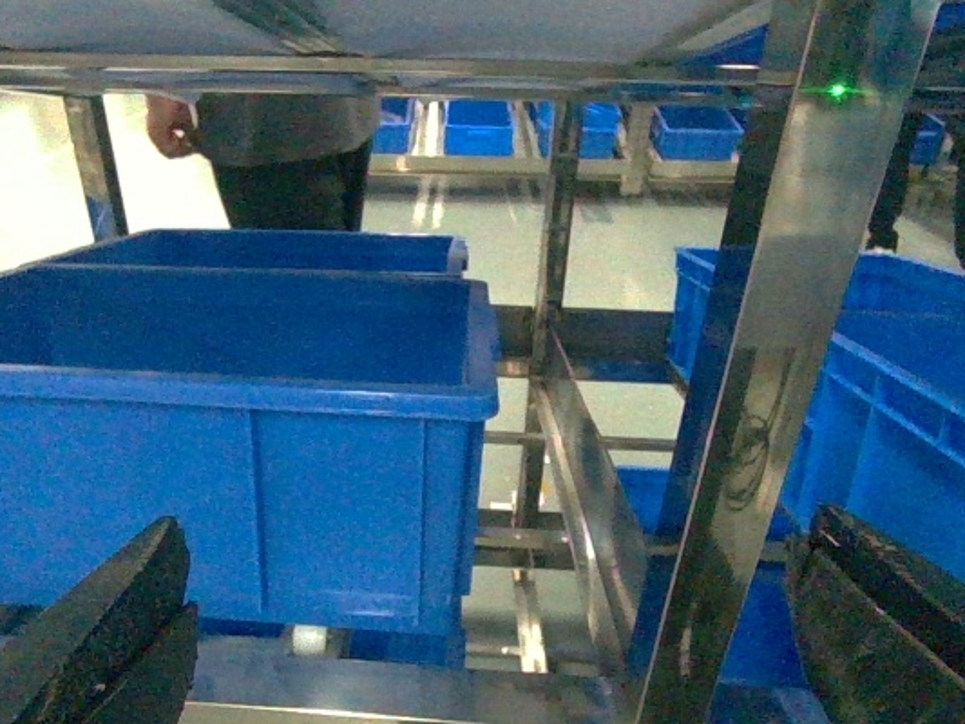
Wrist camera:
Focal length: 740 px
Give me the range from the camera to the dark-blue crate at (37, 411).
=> 427 millimetres.
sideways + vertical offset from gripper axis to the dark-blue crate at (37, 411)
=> Left 238 millimetres; down 165 millimetres.
